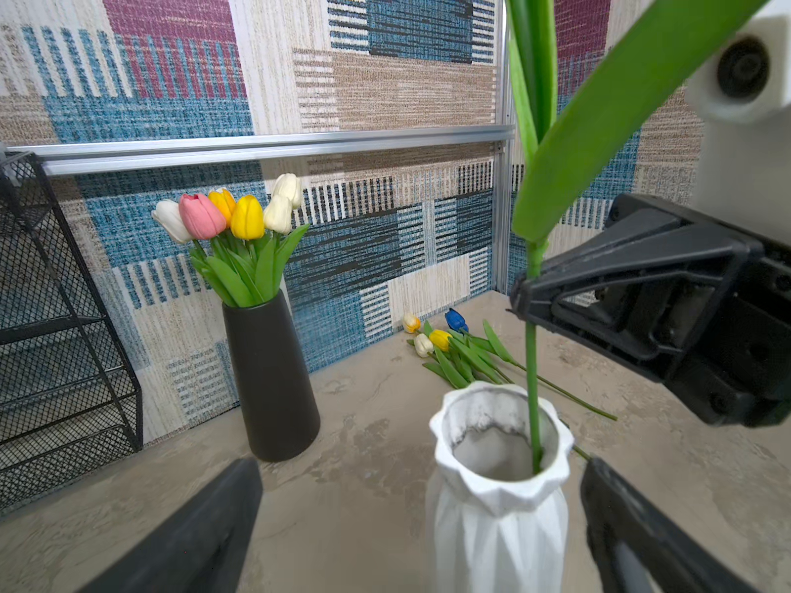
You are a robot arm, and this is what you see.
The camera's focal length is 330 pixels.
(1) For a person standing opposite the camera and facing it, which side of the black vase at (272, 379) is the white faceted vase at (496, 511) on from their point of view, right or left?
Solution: left
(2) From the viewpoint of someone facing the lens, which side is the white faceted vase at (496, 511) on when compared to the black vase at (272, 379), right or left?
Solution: left
